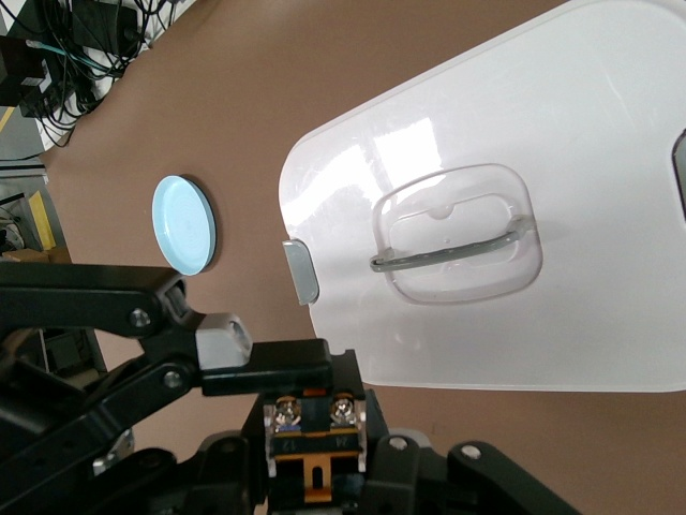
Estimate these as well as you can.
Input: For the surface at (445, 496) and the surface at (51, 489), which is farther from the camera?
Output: The surface at (51, 489)
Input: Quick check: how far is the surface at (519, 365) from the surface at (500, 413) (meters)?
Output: 0.219 meters
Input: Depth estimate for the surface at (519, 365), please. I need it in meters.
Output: 0.294 meters
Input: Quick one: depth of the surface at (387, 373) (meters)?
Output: 0.367 meters
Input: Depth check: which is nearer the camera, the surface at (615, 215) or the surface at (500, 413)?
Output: The surface at (615, 215)
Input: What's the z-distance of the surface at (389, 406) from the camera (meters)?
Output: 0.575 meters
